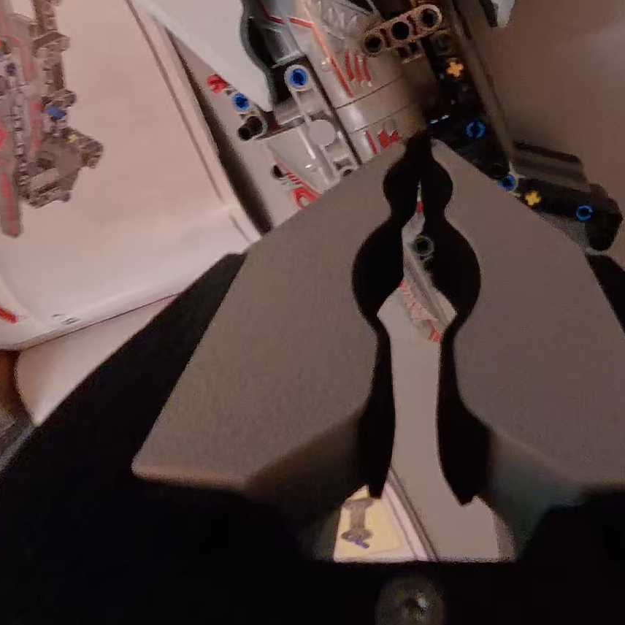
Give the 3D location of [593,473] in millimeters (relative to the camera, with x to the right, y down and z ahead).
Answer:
(31, 18, 65)

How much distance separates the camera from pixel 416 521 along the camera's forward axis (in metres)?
0.31

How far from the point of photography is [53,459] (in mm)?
76

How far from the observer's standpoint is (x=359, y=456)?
0.08 metres

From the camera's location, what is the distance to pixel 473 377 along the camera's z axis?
0.250 ft

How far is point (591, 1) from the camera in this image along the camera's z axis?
0.600 ft

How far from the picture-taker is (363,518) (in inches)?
12.35

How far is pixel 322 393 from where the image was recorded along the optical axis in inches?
3.05

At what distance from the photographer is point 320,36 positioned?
149 millimetres

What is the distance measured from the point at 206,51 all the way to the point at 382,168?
0.06 metres

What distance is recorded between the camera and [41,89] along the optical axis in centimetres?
23.1

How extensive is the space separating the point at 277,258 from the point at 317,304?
1.4 centimetres

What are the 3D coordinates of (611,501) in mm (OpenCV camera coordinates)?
(32, 20, 62)

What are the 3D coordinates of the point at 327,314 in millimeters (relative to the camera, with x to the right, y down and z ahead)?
(3, 0, 88)
